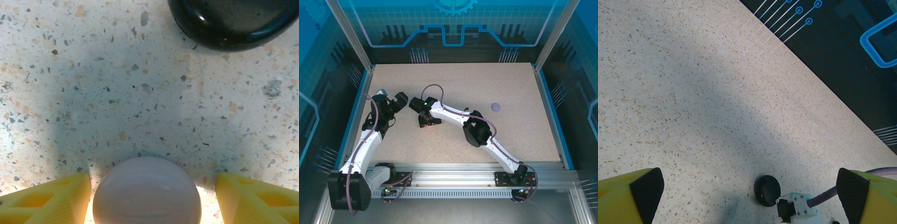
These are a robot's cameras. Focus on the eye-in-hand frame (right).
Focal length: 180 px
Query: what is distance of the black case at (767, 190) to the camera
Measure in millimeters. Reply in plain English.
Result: 292 mm.
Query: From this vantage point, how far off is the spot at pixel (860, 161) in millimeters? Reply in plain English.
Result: The depth is 552 mm.
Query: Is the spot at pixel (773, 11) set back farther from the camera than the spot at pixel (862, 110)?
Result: no
